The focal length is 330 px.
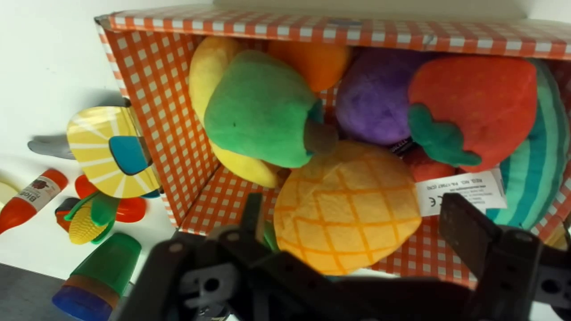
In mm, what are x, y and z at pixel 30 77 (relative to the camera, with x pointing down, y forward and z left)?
(-90, 353, 276)

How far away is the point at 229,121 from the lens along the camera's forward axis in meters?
0.182

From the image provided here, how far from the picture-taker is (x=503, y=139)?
135 millimetres

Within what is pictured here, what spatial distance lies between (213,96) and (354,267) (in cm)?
13.3

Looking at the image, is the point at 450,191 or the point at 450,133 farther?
the point at 450,191

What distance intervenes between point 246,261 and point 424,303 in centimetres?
5.1

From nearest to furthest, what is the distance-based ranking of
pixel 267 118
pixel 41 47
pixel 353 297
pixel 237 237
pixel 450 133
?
1. pixel 353 297
2. pixel 237 237
3. pixel 450 133
4. pixel 267 118
5. pixel 41 47

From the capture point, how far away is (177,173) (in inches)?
10.41

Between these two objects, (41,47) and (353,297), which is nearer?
(353,297)

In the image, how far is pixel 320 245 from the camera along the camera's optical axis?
0.193 meters

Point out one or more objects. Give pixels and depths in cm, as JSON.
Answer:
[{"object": "green toy", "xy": [263, 111], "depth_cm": 17.3}, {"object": "purple toy", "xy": [374, 96], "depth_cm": 19.6}, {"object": "pineapple plushy", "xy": [348, 223], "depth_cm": 18.8}, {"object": "strawberry toy", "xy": [486, 97], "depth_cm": 13.1}]

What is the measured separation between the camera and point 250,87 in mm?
179

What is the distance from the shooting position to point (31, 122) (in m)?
0.403

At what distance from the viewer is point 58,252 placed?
631 mm

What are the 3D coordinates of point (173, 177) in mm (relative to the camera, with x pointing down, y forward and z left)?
(13, 260, 90)

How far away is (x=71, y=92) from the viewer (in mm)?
354

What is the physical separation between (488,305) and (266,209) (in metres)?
0.222
